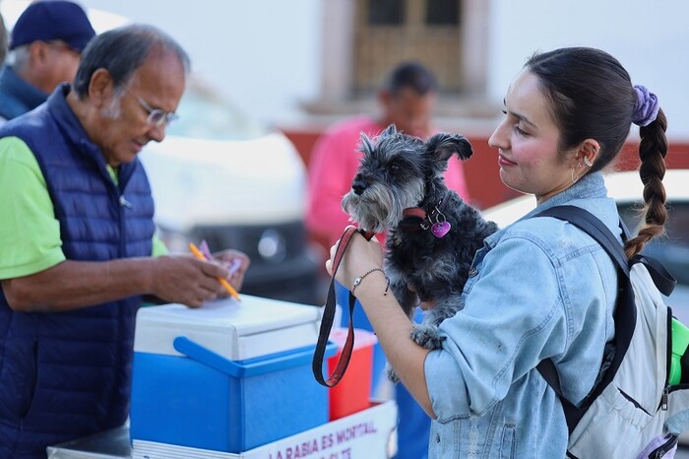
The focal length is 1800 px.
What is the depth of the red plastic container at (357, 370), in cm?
543.0
